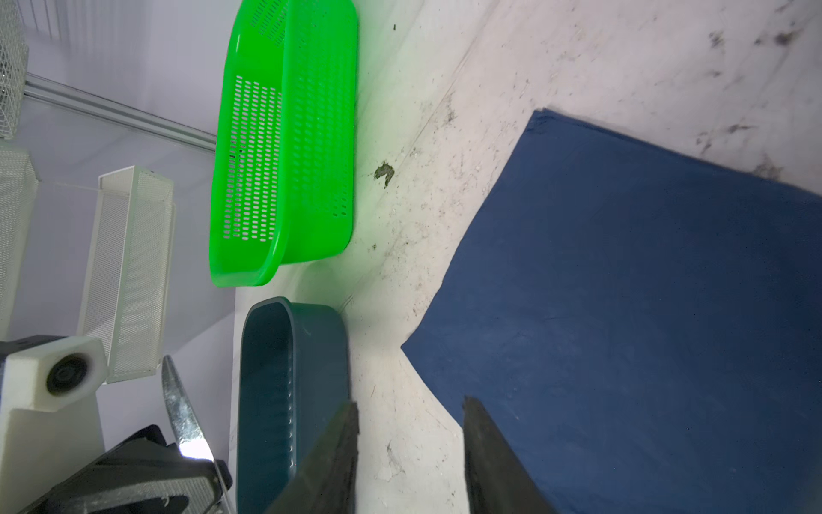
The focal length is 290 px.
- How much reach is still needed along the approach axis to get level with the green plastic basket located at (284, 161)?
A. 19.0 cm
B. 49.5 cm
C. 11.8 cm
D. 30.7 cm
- A
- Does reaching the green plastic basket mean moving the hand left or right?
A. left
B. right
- A
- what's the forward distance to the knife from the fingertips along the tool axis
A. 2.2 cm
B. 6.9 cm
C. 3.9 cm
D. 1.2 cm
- C
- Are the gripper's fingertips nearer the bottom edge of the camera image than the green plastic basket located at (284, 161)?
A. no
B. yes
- B
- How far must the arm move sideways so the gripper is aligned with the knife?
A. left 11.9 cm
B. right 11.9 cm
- A
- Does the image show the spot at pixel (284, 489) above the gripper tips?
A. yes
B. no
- B
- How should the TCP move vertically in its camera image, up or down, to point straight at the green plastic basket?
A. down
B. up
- B
